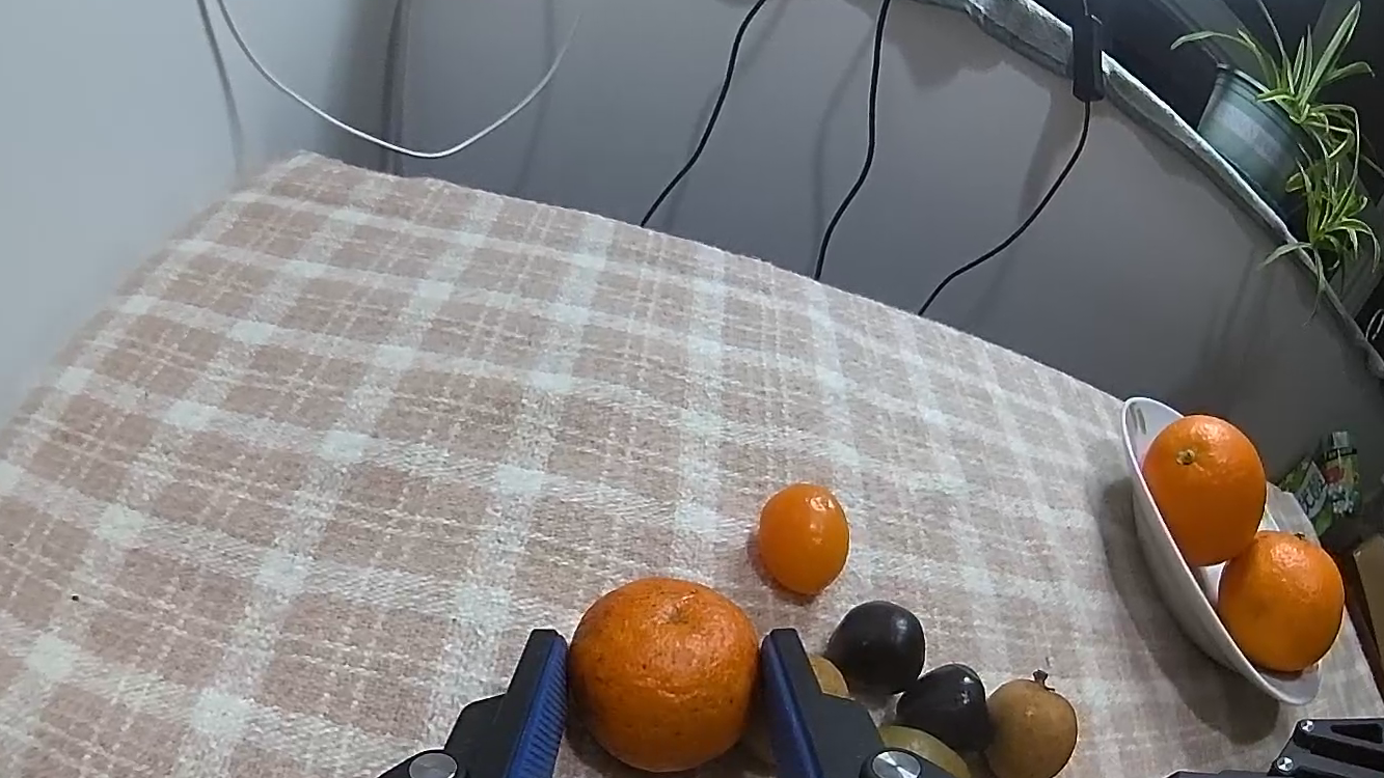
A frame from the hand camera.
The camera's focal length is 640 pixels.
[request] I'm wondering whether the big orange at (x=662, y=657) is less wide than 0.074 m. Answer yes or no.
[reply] Yes
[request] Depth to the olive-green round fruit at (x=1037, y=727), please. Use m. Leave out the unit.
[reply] 0.130
